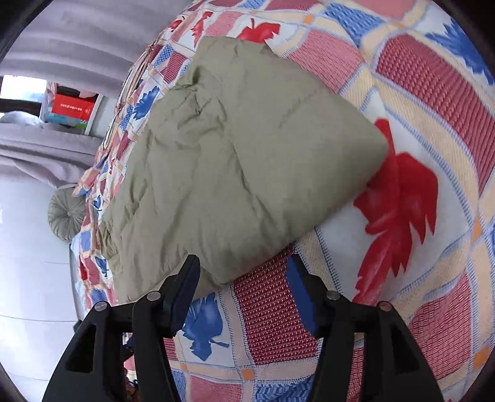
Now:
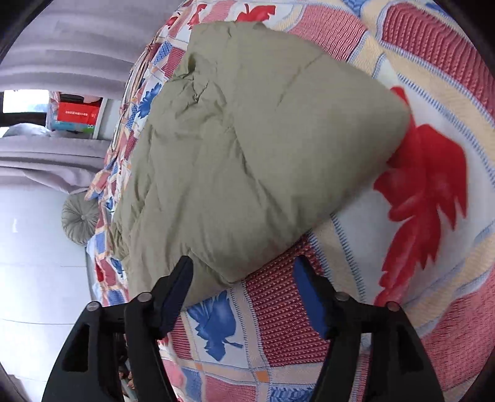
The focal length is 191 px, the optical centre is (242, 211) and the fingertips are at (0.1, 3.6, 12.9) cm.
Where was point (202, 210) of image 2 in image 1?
[201, 217]
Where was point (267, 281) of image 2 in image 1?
[254, 284]
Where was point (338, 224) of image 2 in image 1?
[320, 235]
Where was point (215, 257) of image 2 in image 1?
[211, 260]
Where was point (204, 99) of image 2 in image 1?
[207, 113]
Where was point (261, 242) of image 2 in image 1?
[254, 248]
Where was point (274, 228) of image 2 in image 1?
[266, 236]
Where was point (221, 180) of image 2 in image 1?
[220, 191]
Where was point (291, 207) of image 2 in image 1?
[282, 219]
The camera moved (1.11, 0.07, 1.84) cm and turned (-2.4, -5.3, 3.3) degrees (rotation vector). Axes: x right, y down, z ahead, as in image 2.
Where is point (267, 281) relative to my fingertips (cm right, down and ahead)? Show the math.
In image 1: (254, 284)
Lens distortion: small
Corrected for the turn = (254, 284) rotated by (2.4, 5.3, -3.3) degrees = (276, 274)
Shift in x = 276 − 267 = 9 px, too small to triangulate
Estimated depth ≈ 17.3 cm
Right of the camera ≈ 2.4 cm
Down from the camera ≈ 6.7 cm
Offset = (right, down, depth) − fingertips = (2.4, 6.7, 17.3) − (0.1, 3.6, 12.9) = (2.3, 3.1, 4.4) cm
Would closing now pinch that exact spot? no
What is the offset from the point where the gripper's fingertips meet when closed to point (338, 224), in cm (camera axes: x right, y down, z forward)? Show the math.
In image 1: (320, 235)
Lens distortion: small
Corrected for the turn = (320, 235) rotated by (2.4, 5.3, -3.3) degrees = (342, 223)
Shift in x = 342 − 338 = 4 px, too small to triangulate
Estimated depth ≈ 12.2 cm
Right of the camera ≈ 6.7 cm
Down from the camera ≈ 0.9 cm
Offset = (right, down, depth) − fingertips = (6.7, 0.9, 12.2) − (0.1, 3.6, 12.9) = (6.6, -2.7, -0.7) cm
Would closing now pinch that exact spot? no
